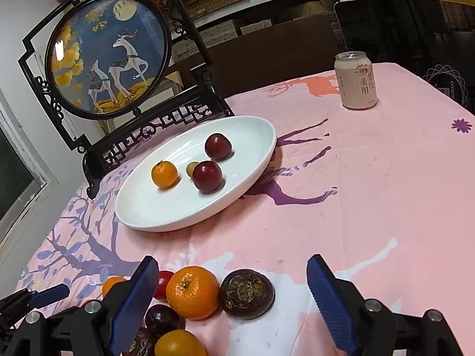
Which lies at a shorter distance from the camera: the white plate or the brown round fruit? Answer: the brown round fruit
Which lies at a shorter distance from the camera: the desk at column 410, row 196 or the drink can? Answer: the desk
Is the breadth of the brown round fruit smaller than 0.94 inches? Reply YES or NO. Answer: NO
